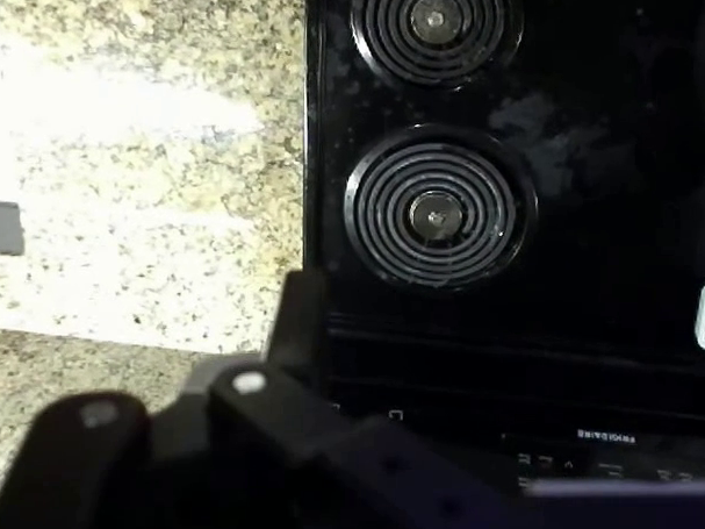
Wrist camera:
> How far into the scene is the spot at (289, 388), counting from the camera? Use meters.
0.116 m.
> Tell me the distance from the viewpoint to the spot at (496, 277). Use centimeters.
105.3 cm.
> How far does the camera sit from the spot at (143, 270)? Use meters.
1.182 m.
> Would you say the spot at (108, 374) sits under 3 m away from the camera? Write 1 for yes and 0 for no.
1
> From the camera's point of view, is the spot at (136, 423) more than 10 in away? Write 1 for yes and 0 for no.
0
